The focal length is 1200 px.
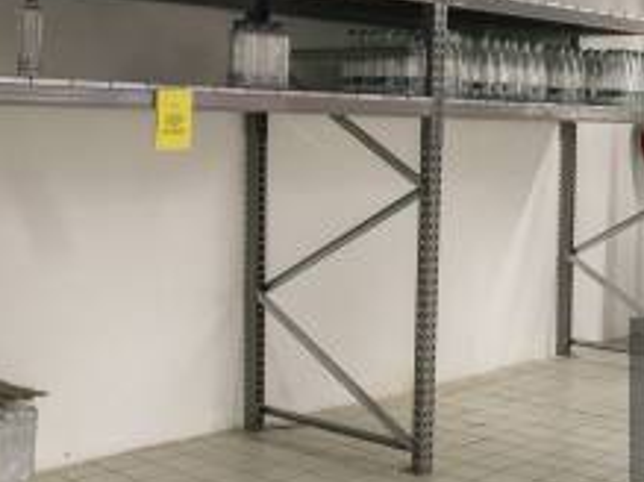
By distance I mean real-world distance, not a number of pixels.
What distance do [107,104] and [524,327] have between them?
3848 millimetres

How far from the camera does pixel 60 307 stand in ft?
15.6

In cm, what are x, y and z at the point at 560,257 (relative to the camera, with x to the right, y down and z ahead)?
(140, 10, 699)

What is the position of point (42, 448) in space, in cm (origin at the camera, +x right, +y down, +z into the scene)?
(-104, 78, 474)

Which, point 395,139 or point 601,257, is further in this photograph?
point 601,257

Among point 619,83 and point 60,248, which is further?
point 619,83

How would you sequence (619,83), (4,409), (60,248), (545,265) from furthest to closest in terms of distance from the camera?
(545,265)
(619,83)
(60,248)
(4,409)

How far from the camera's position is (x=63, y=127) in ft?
15.4

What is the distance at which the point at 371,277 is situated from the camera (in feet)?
19.3

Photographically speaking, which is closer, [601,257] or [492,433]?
[492,433]

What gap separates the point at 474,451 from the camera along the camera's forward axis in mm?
5085

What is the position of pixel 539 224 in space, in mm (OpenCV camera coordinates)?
(1258, -93, 6867)

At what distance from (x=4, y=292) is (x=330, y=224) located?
1641mm

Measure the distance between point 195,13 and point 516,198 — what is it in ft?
7.90

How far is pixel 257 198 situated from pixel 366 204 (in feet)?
2.36

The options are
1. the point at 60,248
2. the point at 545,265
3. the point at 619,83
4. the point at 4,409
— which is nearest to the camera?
the point at 4,409

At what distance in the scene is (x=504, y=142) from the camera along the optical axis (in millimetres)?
6570

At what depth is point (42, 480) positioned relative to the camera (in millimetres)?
4667

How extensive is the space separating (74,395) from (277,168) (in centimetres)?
133

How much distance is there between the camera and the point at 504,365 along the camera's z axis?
6745 millimetres

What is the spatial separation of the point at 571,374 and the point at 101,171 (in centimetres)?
301

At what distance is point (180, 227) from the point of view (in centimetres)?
511

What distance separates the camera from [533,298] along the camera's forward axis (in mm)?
6895
